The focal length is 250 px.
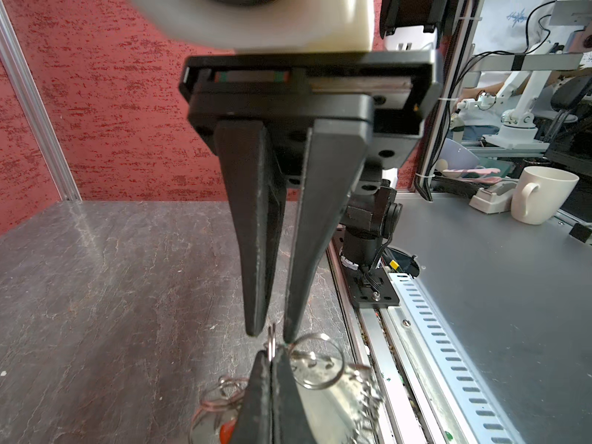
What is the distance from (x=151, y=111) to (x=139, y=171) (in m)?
0.168

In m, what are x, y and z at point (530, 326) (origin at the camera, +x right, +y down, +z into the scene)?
(0.316, 0.132, 0.377)

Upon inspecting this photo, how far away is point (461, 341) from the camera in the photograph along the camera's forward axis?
35.0 cm

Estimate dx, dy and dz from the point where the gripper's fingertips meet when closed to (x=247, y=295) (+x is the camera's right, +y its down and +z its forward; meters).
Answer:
(-0.009, -0.023, 0.004)

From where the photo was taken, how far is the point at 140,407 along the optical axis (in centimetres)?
25.2

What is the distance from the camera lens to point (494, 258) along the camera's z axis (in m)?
0.503

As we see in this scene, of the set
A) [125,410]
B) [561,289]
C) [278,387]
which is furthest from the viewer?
[561,289]

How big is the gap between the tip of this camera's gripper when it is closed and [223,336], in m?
0.269

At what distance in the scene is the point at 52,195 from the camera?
2.072 ft

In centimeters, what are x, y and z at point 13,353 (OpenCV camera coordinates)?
(-36.4, 15.8, 28.6)

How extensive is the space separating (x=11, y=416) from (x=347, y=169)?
0.405m

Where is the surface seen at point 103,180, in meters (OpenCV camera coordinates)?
(-0.569, -0.115, 0.681)

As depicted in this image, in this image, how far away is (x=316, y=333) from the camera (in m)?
0.346

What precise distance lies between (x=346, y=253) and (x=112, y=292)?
0.389 metres

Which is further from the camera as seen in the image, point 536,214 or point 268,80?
point 536,214

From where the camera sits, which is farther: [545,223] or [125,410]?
[545,223]

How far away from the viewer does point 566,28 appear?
604 millimetres

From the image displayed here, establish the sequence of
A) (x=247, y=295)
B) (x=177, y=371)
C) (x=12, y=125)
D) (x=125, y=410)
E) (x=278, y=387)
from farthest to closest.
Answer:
(x=12, y=125)
(x=177, y=371)
(x=125, y=410)
(x=247, y=295)
(x=278, y=387)

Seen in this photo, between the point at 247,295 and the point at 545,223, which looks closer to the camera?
the point at 247,295

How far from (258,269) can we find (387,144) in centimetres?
7.4

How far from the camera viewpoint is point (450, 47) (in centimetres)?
59.3

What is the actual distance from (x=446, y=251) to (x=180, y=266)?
1.659ft

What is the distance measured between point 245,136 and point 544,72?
133.2cm

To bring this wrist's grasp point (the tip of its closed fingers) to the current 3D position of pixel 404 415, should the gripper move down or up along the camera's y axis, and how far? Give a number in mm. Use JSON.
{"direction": "down", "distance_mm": 137}

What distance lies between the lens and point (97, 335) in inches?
12.39

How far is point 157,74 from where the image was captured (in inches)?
22.45

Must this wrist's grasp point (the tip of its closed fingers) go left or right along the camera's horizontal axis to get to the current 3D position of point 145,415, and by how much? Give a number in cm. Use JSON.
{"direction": "left", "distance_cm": 14.7}
